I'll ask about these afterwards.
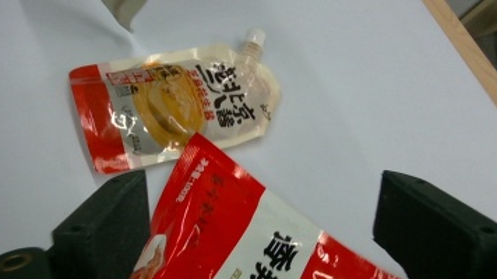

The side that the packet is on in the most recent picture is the left.
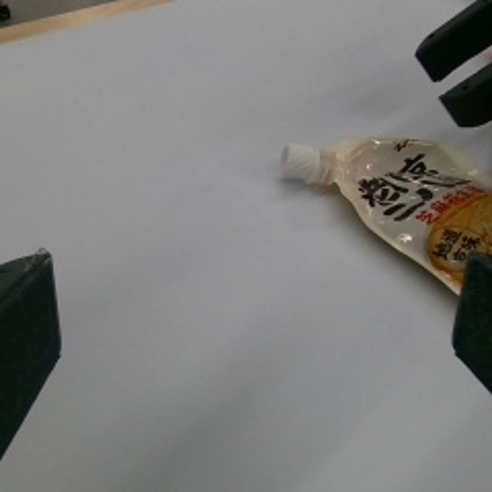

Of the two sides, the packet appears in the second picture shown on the right.
